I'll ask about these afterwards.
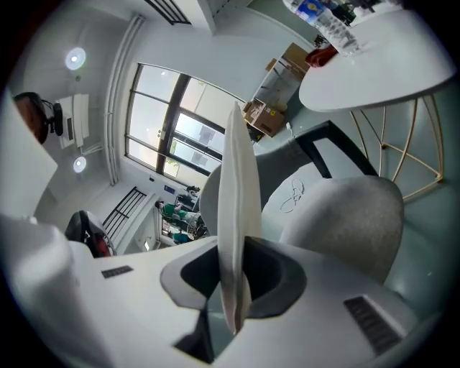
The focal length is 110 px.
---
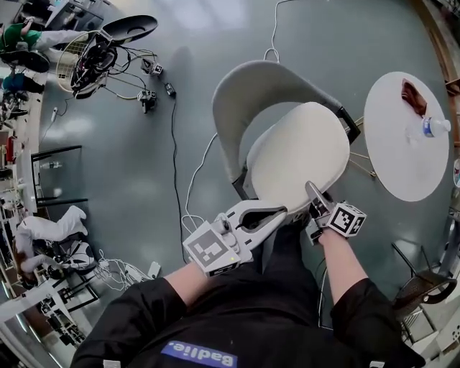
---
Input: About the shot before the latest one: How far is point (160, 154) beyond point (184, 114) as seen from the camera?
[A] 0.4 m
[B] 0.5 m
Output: B
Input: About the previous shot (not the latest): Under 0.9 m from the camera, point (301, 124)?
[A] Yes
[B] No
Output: B
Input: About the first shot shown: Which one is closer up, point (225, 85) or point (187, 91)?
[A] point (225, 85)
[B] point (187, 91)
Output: A
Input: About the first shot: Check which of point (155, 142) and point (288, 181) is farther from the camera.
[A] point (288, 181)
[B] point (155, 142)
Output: B
